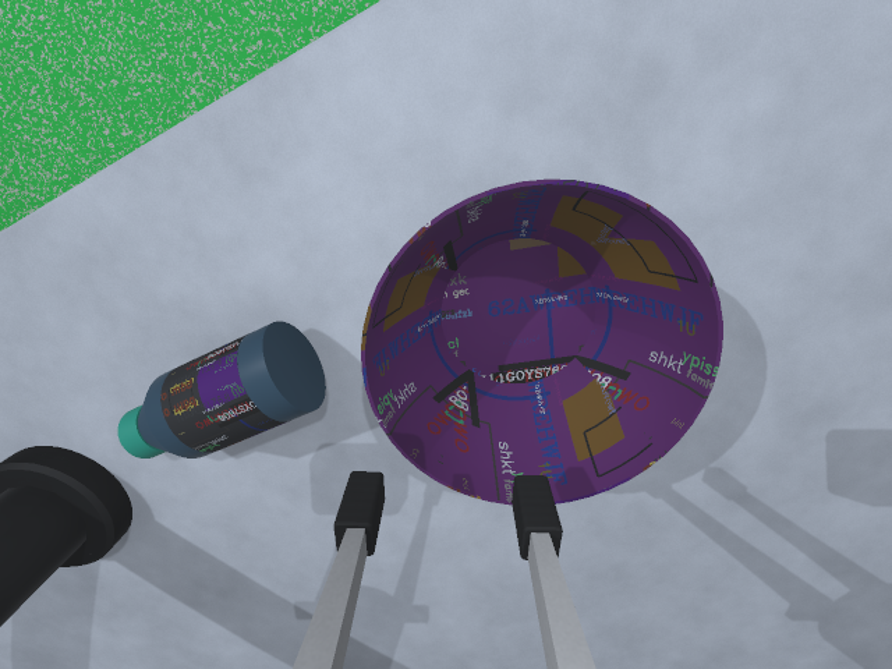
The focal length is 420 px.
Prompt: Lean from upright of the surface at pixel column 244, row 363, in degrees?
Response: 49

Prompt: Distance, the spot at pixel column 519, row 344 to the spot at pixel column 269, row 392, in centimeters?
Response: 13.0

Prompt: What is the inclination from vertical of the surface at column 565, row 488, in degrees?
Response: 11

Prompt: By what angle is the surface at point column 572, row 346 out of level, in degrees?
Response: 1

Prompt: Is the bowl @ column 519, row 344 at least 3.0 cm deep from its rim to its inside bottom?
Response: yes

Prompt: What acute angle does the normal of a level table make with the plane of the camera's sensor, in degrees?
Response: 68

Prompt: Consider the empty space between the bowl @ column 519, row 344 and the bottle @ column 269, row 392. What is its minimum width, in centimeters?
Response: 5.0

